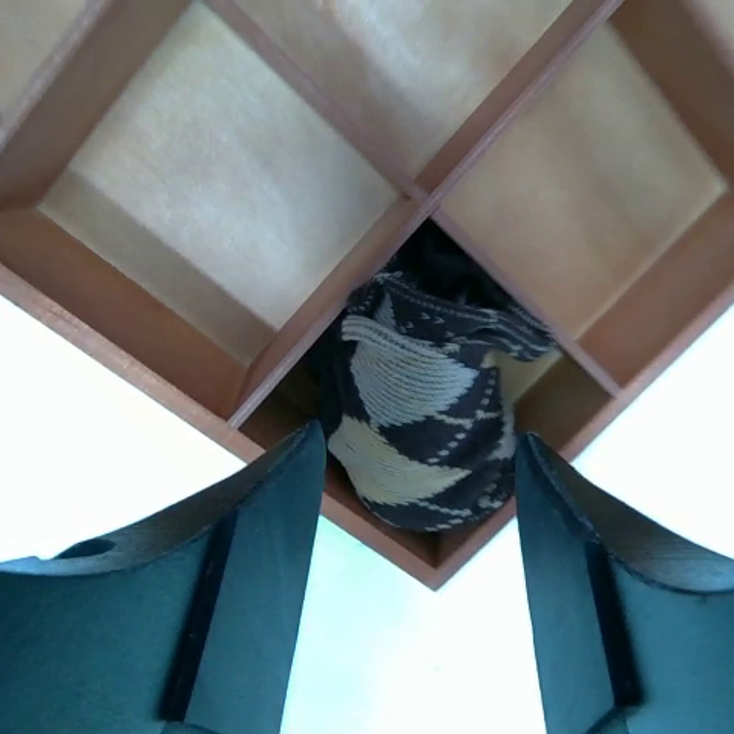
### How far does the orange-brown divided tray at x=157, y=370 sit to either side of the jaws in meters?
Left 0.072 metres

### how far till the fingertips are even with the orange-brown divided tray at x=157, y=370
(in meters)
About 0.021 metres

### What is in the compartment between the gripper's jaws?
A patterned knitted item, likely a sock

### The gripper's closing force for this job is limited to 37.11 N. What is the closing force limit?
The closing force limit is 37.11 N.

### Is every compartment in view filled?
No, most of the compartments in view are empty.

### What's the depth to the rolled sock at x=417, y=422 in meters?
About 0.165 metres

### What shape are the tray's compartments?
They are roughly square.

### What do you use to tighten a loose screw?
A screwdriver

